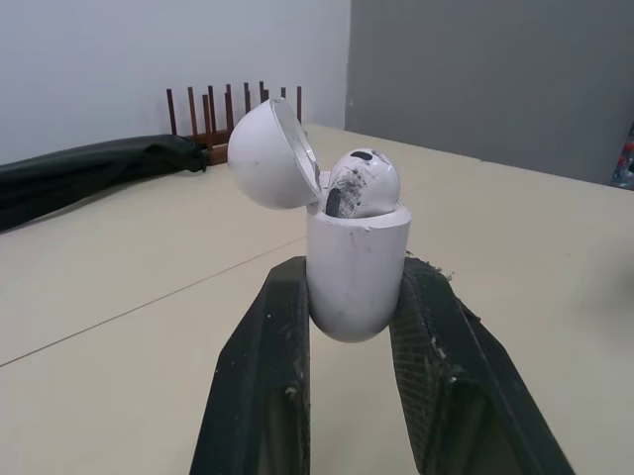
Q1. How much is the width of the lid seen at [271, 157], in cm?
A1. Just about 1.6 cm.

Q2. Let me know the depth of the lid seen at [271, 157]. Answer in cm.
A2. That's 7.0 cm.

